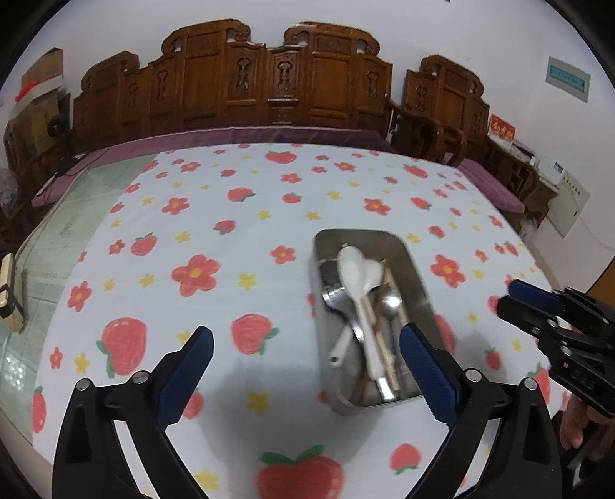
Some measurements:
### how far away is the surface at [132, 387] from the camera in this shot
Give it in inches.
2.2 inches

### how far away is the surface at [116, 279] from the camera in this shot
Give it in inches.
10.4 inches

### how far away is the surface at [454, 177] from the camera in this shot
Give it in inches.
25.0 inches

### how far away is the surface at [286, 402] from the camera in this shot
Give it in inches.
7.9 inches

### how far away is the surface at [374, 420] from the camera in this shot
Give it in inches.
7.5 inches

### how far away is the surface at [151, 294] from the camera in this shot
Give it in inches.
10.2 inches

